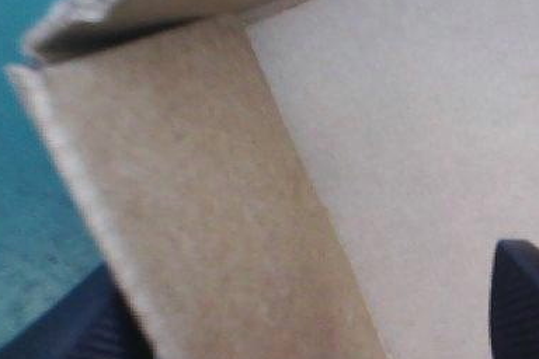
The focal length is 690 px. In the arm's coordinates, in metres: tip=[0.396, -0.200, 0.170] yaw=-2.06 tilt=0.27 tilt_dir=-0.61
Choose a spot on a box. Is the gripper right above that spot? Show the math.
Box: pixel (452, 34)
Going straight down, the gripper lands at: (309, 208)
Error right in the image ≈ 0.041 m
Error up in the image ≈ 0.046 m
Image right, in the arm's axes = (cos(yaw), sin(yaw)) = (cos(-2.06), sin(-2.06)) = (-0.470, -0.883)
Image up, in the arm's axes = (-sin(yaw), cos(yaw)) = (0.883, -0.470)
Move = error right · image right + error up · image up = 0.041 · (-0.470, -0.883) + 0.046 · (0.883, -0.470) = (0.021, -0.058) m
Goal = tip + move = (0.396, -0.200) + (0.021, -0.058) = (0.417, -0.258) m
Length of the move = √(0.021² + (-0.058)²) = 0.062 m
Lined up (within 0.02 m)? 0.062 ≥ 0.02, so no
